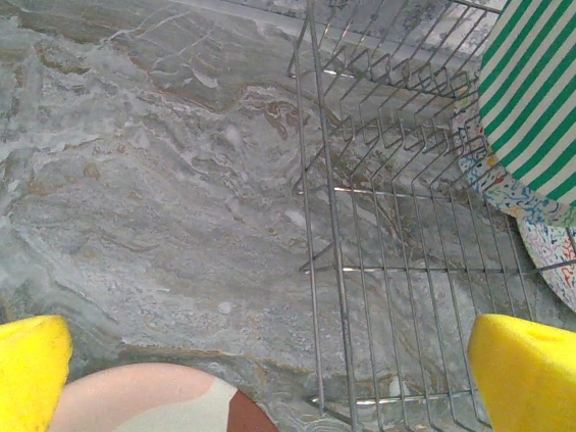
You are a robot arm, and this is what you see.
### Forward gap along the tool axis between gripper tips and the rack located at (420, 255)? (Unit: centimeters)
Something like 29.2 cm.

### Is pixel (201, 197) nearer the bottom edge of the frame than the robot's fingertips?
No.

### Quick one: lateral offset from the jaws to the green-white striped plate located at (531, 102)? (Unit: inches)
Approximately 9.6 in right.

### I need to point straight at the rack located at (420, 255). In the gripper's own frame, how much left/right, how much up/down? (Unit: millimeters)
Move 165 mm right and 182 mm down.

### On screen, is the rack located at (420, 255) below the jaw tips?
No.

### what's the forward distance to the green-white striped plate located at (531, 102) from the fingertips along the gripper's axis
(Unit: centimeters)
About 30.0 cm.

